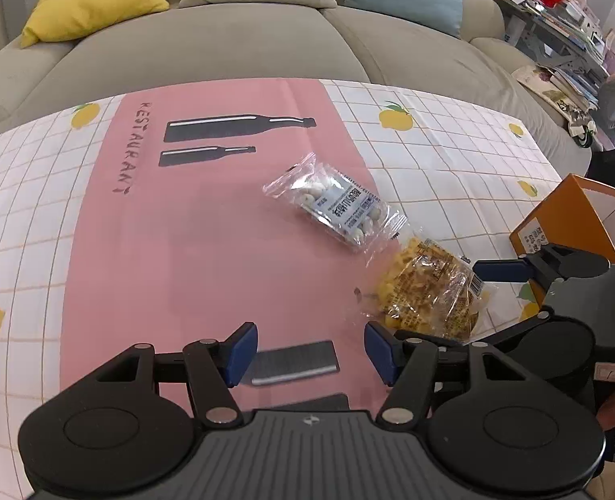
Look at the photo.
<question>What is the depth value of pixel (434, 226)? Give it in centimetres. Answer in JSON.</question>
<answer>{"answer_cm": 28.2}</answer>
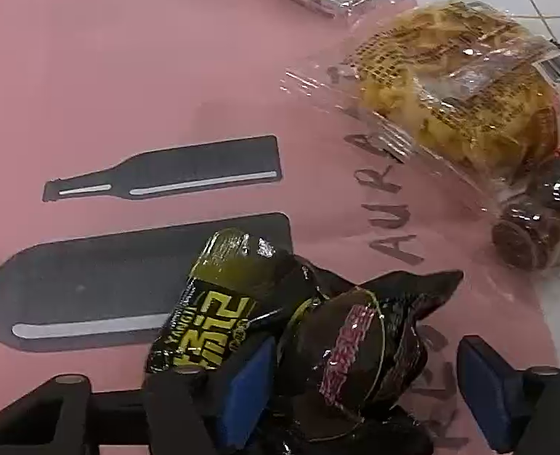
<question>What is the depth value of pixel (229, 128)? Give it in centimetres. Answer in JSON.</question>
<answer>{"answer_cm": 22.5}</answer>
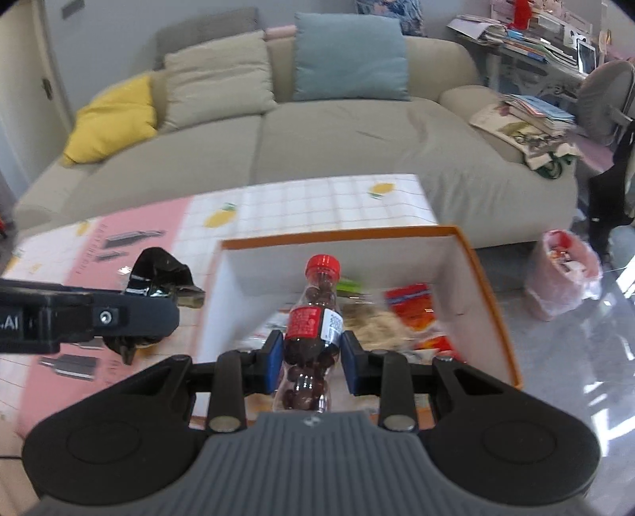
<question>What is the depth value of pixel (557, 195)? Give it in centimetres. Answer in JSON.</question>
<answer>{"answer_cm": 66.5}</answer>
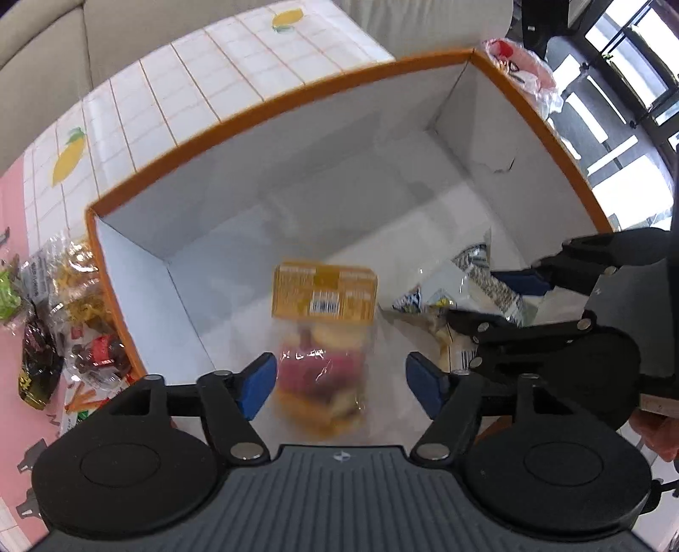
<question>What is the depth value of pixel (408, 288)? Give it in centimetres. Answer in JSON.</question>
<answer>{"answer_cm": 26.0}</answer>
